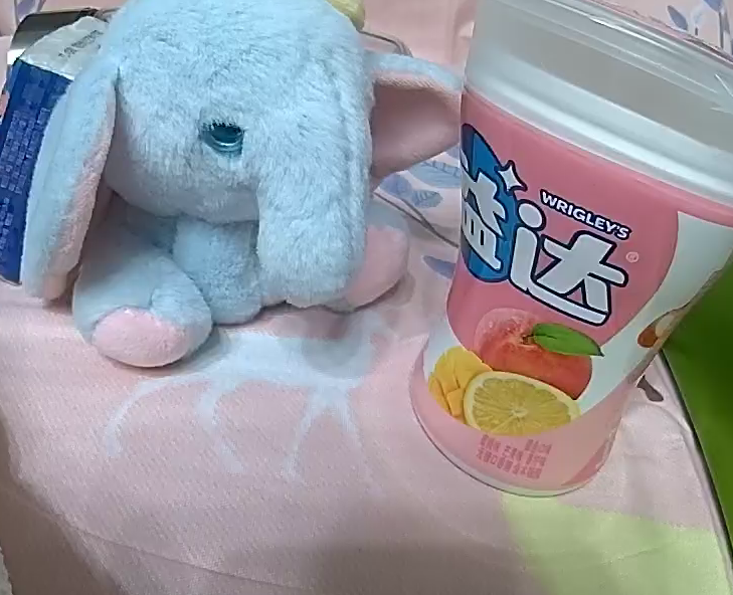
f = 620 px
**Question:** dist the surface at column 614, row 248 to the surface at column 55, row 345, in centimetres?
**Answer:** 13.5cm

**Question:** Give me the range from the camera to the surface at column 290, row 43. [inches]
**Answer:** 4.8in

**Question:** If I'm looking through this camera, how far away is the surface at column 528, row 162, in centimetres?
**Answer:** 9.9cm

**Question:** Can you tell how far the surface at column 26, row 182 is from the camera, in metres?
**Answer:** 0.152m

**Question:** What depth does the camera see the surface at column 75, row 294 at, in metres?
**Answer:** 0.144m

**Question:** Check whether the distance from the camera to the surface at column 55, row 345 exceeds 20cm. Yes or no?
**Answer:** no

